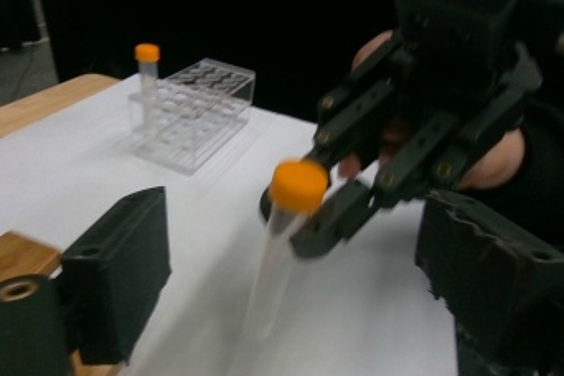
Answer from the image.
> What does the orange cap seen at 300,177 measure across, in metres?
Approximately 0.021 metres
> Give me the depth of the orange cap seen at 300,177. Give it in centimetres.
Approximately 13.3 centimetres
